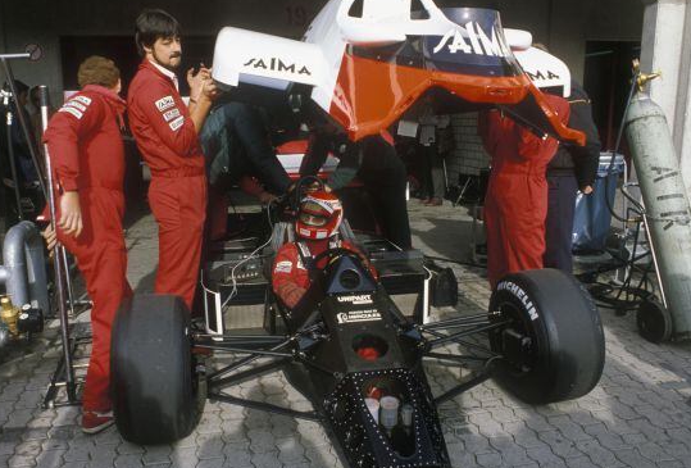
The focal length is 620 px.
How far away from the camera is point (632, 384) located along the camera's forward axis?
140 inches

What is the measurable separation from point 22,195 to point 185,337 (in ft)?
14.0

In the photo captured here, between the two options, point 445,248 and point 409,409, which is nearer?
point 409,409

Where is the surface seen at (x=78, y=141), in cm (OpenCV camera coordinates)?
(-125, -43, 289)

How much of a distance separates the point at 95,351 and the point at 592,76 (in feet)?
38.0

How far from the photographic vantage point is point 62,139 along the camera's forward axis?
271 cm

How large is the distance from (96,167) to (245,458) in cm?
155

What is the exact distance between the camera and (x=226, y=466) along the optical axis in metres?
2.74

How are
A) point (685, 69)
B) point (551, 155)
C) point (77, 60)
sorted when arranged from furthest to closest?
point (77, 60), point (685, 69), point (551, 155)

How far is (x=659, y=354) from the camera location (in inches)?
157

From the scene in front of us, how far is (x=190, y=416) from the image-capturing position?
107 inches

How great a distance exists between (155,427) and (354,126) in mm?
1559

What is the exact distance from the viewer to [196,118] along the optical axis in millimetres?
3521

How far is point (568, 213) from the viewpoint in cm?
448

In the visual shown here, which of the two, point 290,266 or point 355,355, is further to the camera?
point 290,266

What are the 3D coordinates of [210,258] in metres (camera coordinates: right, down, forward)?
(-0.94, 0.17, 4.32)

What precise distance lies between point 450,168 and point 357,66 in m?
8.65

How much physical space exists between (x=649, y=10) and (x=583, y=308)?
443cm

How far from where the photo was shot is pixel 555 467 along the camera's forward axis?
273 cm

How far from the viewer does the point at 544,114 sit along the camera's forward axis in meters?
3.07

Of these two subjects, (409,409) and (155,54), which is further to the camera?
(155,54)

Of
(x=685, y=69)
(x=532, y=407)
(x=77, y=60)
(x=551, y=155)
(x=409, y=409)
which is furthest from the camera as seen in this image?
(x=77, y=60)

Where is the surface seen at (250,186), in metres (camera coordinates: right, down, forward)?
(-0.75, -0.37, 4.89)
